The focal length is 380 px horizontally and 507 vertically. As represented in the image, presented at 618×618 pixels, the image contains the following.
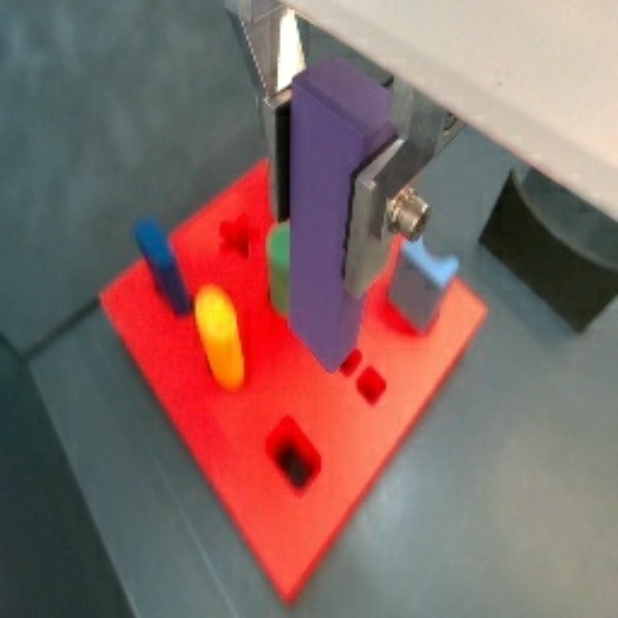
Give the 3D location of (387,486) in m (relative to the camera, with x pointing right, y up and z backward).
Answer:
(0.069, -0.105, -0.303)

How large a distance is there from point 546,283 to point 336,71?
1.107ft

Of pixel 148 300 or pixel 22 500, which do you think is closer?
pixel 22 500

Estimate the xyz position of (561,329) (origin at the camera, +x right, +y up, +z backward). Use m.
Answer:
(0.255, -0.013, -0.368)

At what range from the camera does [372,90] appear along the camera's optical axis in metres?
0.123

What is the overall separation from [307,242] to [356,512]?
201mm

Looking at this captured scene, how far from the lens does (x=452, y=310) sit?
12.37 inches

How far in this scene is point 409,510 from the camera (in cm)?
29.6

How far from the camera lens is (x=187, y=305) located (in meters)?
0.301

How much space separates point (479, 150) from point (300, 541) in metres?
0.417

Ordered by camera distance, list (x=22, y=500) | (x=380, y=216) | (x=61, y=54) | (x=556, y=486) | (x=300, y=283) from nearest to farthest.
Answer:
(x=380, y=216) → (x=300, y=283) → (x=22, y=500) → (x=556, y=486) → (x=61, y=54)

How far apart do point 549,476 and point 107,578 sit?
1.136 ft

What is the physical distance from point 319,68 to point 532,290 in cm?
35.0

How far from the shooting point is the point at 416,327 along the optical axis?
303 mm

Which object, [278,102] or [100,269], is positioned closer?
[278,102]

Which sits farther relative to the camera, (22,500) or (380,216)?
(22,500)

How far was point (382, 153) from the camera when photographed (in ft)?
0.368

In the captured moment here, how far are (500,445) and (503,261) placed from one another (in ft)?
0.505

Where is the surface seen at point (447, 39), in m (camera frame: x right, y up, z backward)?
(0.026, 0.036, -0.066)

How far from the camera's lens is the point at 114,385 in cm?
33.4

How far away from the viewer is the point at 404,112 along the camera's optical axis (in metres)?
0.101

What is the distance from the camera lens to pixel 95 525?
28.6 cm

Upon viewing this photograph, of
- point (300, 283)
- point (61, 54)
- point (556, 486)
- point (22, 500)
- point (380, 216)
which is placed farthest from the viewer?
point (61, 54)
